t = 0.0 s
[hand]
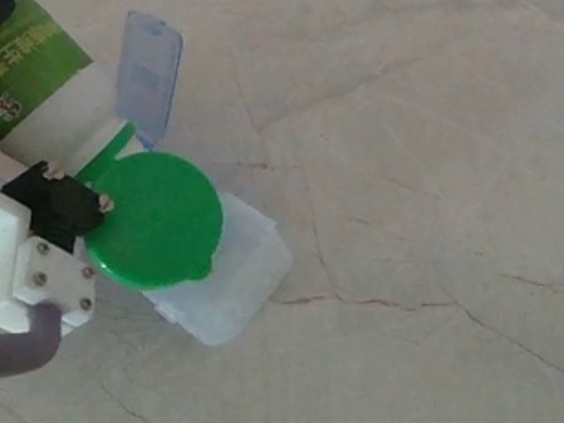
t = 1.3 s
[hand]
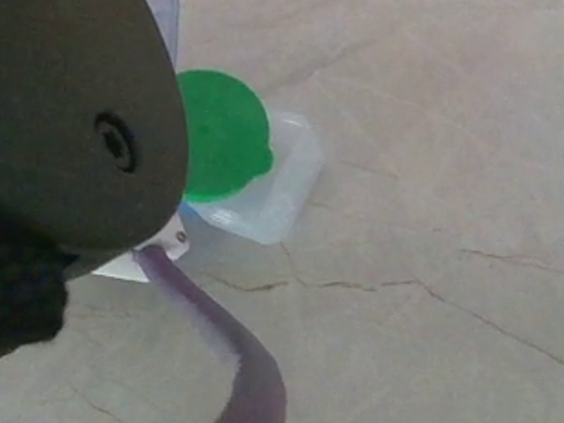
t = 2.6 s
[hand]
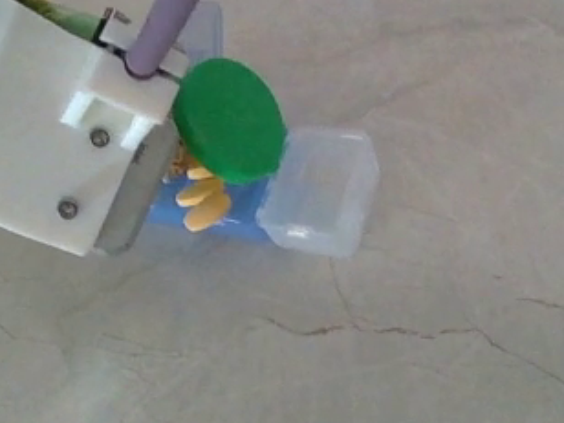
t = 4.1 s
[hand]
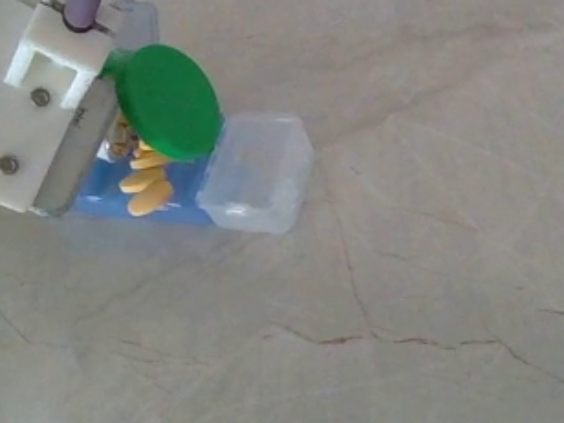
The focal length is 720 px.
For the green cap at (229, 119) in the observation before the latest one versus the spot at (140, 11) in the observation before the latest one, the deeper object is the spot at (140, 11) in the observation before the latest one.
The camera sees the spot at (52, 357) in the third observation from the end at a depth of 232 mm.
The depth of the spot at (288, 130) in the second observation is 251 mm.
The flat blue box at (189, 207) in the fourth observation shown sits 243 mm from the camera.
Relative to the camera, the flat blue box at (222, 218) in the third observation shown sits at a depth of 237 mm.
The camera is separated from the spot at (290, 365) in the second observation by 209 mm.
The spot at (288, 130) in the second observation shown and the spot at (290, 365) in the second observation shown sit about 83 mm from each other.
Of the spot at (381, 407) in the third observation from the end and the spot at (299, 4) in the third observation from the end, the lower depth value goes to the spot at (381, 407) in the third observation from the end.
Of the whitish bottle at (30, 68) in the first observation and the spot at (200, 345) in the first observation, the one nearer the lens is the whitish bottle at (30, 68) in the first observation.
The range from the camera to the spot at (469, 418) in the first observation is 195 mm.
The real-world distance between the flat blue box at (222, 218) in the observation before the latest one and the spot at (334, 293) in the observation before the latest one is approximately 44 mm.
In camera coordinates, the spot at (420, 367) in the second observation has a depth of 199 mm.
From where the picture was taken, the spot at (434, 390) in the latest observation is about 203 mm away.
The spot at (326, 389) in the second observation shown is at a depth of 203 mm.
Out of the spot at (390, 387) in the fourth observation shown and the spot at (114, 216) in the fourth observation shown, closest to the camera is the spot at (390, 387) in the fourth observation shown.
